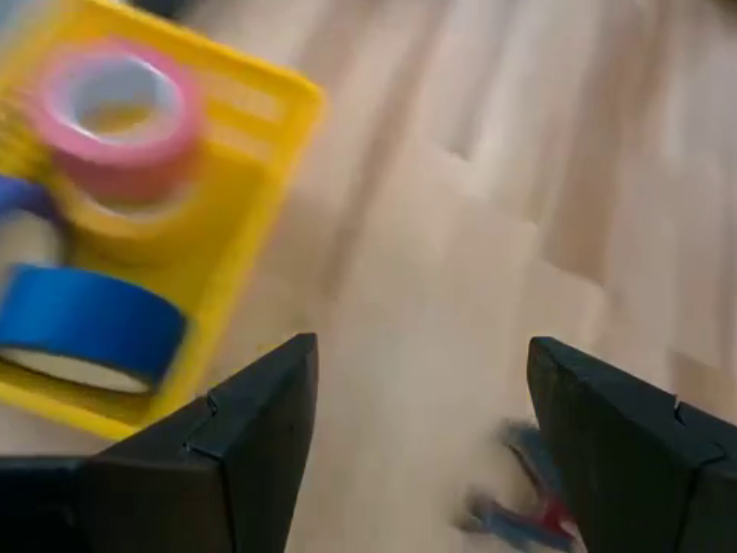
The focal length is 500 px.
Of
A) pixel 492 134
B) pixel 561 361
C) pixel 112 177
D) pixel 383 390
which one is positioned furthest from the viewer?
pixel 492 134

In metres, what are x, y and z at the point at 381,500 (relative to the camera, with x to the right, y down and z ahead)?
(0.005, 0.091, 0.200)

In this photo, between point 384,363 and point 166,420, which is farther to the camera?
point 384,363

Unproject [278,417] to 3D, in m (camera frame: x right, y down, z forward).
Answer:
(-0.014, 0.022, 0.077)

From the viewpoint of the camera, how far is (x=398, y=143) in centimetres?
28.1

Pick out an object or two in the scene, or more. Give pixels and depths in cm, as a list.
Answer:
- yellow basket (243, 140): 23.3 cm

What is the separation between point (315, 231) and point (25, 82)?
0.129m

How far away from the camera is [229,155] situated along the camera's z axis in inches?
9.53

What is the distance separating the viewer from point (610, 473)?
0.074 m

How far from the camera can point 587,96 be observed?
0.336m

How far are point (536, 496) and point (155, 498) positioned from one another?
0.683ft

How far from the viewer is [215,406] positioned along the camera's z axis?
0.239 ft

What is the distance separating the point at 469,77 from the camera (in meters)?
0.317

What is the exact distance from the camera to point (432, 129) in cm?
29.1

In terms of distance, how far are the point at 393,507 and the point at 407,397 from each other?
0.150 feet

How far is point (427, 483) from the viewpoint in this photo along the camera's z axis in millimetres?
207

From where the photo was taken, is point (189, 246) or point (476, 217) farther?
point (476, 217)

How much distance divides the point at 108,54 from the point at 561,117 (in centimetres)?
26.0
